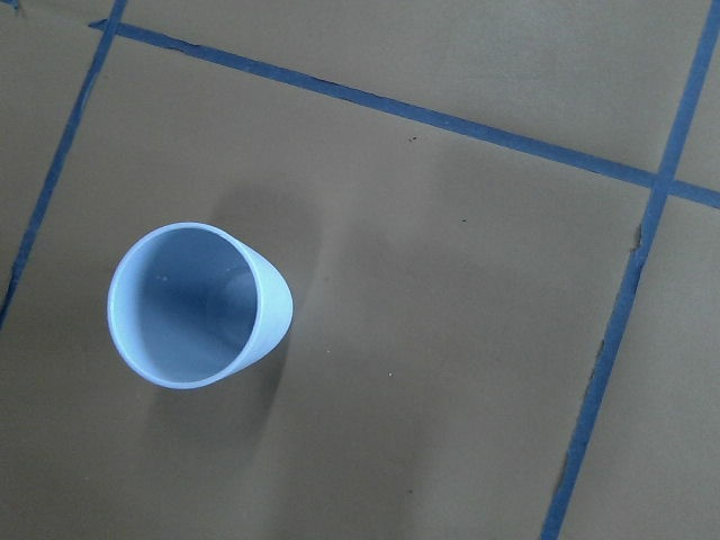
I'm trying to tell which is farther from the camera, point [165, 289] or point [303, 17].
Point [303, 17].
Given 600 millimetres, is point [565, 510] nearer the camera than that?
Yes.
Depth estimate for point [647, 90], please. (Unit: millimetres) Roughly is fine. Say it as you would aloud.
Three hundred thirty millimetres.
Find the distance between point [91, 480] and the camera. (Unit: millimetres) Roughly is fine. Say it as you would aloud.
Three hundred fifty-one millimetres.
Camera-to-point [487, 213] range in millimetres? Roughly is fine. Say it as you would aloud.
Three hundred thirty-five millimetres.
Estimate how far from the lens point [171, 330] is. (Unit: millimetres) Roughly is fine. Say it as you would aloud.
Two hundred ninety-eight millimetres.
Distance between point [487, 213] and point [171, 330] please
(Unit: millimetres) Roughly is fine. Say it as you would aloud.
Two hundred six millimetres.
